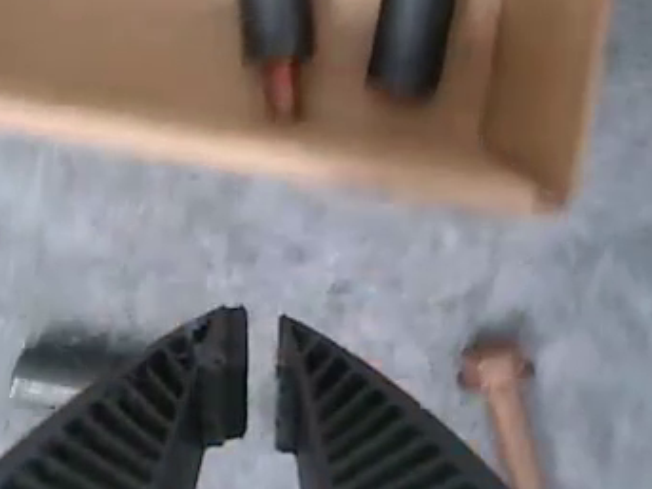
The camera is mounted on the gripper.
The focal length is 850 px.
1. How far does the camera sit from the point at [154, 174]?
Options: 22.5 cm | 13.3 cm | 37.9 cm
22.5 cm
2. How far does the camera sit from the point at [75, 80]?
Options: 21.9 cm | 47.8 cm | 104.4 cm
21.9 cm
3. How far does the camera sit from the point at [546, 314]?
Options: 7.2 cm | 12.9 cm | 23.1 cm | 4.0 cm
23.1 cm
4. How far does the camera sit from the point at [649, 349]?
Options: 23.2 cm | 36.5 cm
23.2 cm
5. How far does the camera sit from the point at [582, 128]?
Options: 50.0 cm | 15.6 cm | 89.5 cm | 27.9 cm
15.6 cm
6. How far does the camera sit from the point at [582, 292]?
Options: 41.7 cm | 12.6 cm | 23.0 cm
23.0 cm
